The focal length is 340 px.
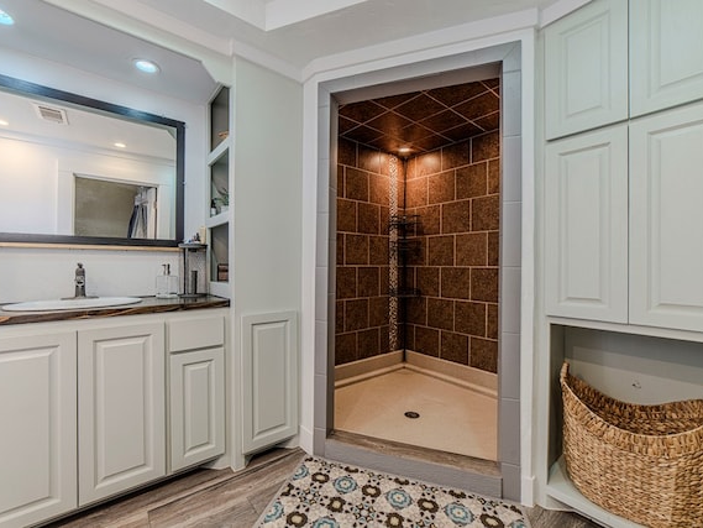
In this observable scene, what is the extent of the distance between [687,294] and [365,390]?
234 centimetres

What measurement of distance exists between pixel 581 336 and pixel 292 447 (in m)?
1.77

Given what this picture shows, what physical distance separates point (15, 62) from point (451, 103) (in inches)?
100

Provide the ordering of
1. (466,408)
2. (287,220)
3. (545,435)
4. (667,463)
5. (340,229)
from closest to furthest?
(667,463) < (545,435) < (287,220) < (466,408) < (340,229)

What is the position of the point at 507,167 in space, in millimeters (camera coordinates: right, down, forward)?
(768, -476, 1720)

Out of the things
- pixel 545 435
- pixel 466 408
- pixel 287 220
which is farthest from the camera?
pixel 466 408

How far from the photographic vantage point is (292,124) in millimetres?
2108

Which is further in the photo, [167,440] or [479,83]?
[479,83]

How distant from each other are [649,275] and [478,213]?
6.05 feet

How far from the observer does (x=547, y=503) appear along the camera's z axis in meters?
1.65

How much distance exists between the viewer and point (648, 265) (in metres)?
1.38

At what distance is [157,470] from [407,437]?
1.41 metres

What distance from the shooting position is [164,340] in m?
1.69

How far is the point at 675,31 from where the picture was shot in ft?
4.28

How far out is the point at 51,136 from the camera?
1.84 meters

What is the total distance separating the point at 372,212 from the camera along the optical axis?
3.49 m

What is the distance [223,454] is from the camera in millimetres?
1899

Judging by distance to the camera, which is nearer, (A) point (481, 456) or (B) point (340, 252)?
(A) point (481, 456)

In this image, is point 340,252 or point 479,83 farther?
point 340,252

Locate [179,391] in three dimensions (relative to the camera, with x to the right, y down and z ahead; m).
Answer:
(-0.88, 0.65, 1.74)

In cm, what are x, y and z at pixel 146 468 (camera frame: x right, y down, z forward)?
(-99, 99, 165)

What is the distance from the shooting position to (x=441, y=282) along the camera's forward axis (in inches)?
136

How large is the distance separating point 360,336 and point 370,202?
1.34 m
